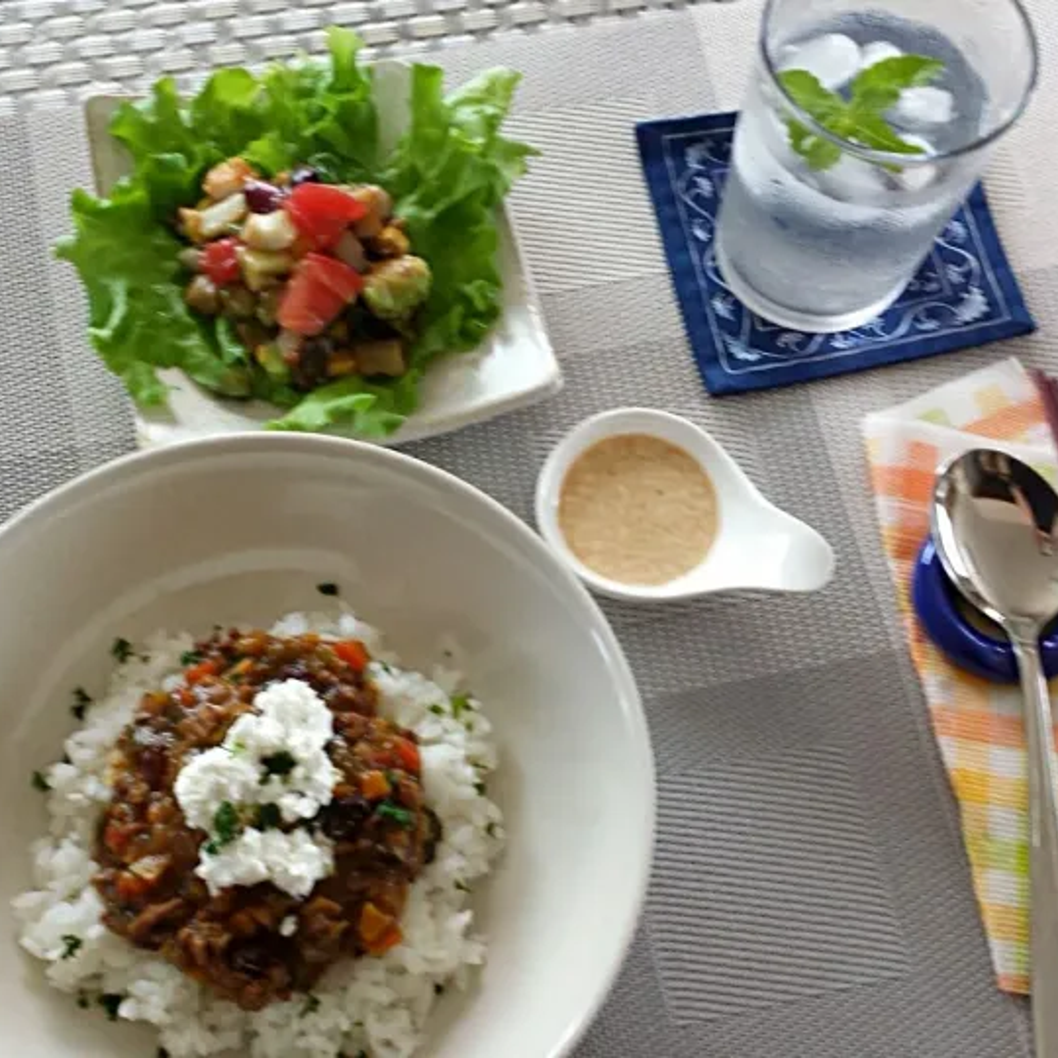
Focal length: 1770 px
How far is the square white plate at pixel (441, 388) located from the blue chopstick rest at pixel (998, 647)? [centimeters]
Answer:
Around 17.7 centimetres
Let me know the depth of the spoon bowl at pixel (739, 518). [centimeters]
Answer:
Around 52.2 centimetres
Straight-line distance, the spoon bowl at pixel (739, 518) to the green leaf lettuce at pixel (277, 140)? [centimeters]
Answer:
Around 18.4 centimetres
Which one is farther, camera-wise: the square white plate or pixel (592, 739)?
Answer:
The square white plate
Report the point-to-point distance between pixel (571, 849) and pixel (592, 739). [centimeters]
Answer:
Around 2.8 centimetres
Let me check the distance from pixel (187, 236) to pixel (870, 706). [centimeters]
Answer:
Around 25.0 centimetres
